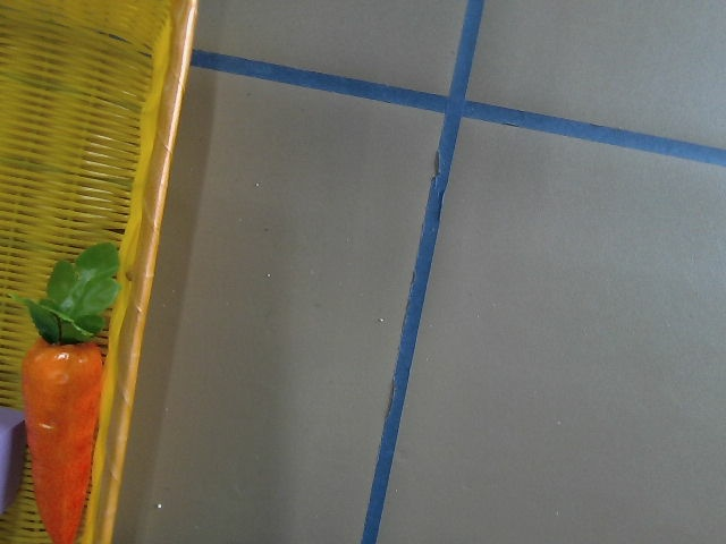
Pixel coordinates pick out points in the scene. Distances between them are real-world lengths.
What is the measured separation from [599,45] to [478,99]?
82 mm

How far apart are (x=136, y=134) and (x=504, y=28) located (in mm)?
234

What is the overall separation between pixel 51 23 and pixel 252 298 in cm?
20.1

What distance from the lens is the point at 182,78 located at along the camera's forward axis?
26.1 centimetres

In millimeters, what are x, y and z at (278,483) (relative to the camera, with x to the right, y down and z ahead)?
(-57, 143, 350)

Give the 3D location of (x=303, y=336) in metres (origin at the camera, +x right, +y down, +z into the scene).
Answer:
(-0.040, 0.043, 0.340)

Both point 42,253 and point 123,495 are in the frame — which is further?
point 123,495

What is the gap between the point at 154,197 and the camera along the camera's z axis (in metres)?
0.27

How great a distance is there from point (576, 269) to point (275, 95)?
0.22 metres

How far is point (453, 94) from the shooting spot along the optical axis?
32.5 cm

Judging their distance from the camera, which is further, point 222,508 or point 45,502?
point 222,508

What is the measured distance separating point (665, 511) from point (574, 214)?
215 mm

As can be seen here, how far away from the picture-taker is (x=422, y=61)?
0.32 meters

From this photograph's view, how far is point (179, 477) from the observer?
0.35m

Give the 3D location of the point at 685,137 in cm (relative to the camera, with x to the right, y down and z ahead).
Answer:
(20.3, -8.4, 33.0)

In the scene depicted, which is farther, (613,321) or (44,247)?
(613,321)

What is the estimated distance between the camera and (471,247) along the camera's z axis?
33.6 centimetres

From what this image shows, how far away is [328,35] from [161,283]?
18.6 cm

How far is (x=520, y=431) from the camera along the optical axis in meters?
0.35

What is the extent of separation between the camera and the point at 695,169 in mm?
333

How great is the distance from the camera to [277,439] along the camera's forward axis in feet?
1.14
